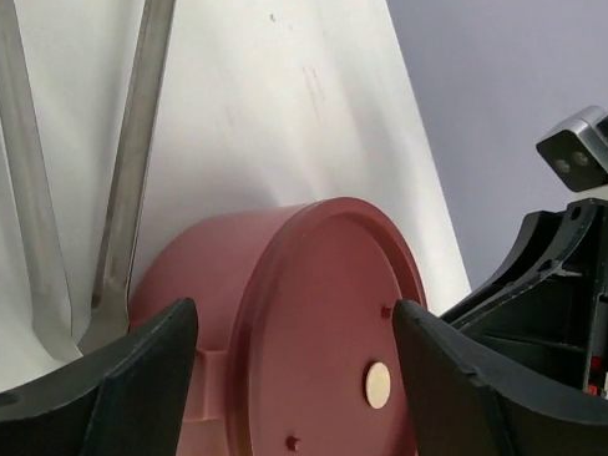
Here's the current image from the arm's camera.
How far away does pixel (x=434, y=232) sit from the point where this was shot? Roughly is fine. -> 0.44 metres
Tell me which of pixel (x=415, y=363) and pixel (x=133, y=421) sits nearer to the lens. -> pixel (x=133, y=421)
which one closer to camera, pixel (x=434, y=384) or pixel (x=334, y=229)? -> pixel (x=434, y=384)
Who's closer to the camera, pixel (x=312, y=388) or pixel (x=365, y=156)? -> pixel (x=312, y=388)
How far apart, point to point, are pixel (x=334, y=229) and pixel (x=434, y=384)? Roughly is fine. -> 0.10 metres
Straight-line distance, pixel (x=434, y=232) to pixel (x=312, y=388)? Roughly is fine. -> 0.29 metres
